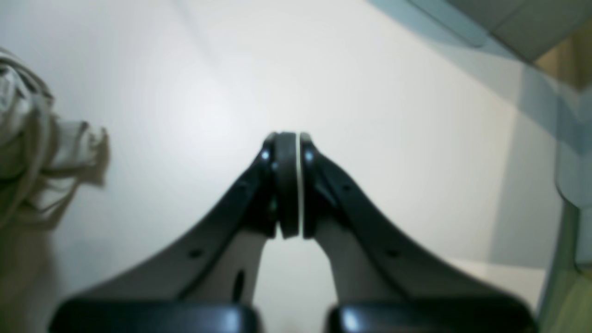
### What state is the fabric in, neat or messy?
Crumpled, bunched up

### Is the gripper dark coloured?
Yes, it's black.

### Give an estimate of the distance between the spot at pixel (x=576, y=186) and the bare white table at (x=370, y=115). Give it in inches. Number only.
14.8

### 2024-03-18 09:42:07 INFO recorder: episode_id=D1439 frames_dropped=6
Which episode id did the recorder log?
D1439

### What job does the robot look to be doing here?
Probably handling or folding cloth

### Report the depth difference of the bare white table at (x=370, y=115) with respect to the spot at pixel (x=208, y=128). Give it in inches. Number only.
2.3

